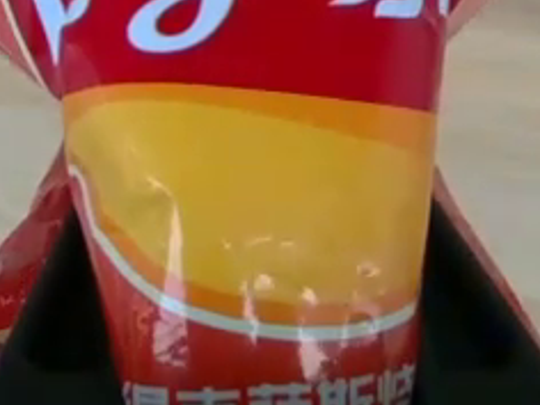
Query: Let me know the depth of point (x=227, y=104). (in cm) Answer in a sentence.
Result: Point (x=227, y=104) lies at roughly 6.6 centimetres from the camera.
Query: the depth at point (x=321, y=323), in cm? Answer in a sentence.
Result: The z-distance from the camera to point (x=321, y=323) is 7.0 centimetres.
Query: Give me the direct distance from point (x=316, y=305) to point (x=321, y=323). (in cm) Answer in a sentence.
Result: The straight-line distance between point (x=316, y=305) and point (x=321, y=323) is 0.2 centimetres.
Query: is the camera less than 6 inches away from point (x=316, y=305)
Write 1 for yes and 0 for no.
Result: 1
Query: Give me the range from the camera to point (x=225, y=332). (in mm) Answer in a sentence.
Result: The depth of point (x=225, y=332) is 69 millimetres.
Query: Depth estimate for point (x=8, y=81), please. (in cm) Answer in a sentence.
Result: Along the camera's viewing axis, point (x=8, y=81) is 43.7 centimetres out.
